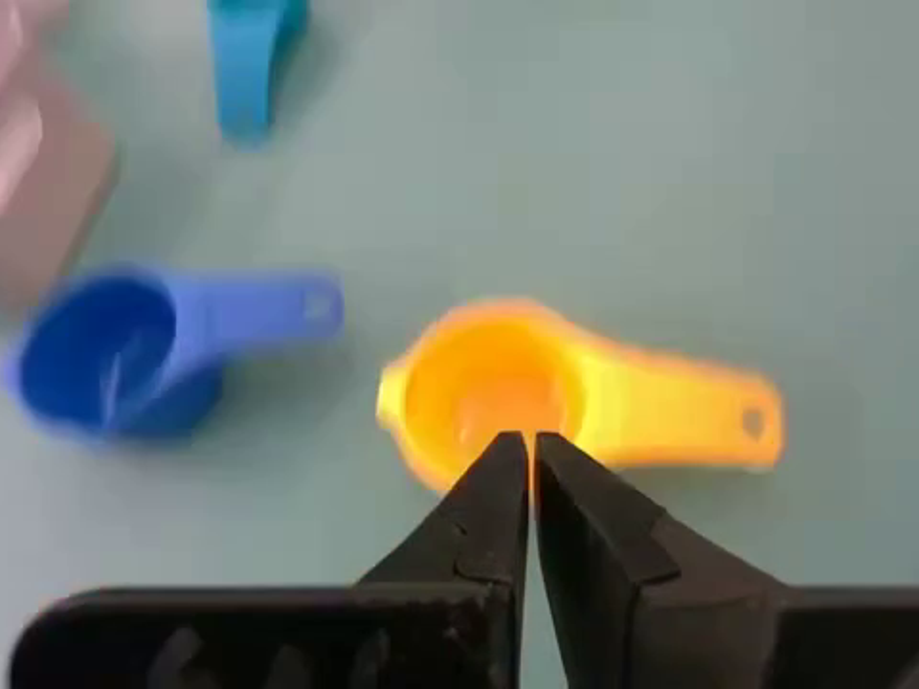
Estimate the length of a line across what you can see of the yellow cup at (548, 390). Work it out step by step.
True span ≈ 15.1 cm
Edges: (377, 402), (759, 376)
Apparent span = √((759 − 377)² + (402 − 376)²) = 383 px
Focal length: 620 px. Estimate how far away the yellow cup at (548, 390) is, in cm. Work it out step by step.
Distance = focal length × true span ÷ apparent span = 620 × 15.1 ÷ 383 = 24.4 cm
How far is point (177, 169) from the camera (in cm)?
35.1
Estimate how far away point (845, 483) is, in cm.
22.5
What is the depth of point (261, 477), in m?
0.27
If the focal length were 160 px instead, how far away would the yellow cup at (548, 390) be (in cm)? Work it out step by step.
Distance = focal length × true span ÷ apparent span = 160 × 15.1 ÷ 383 = 6.3 cm
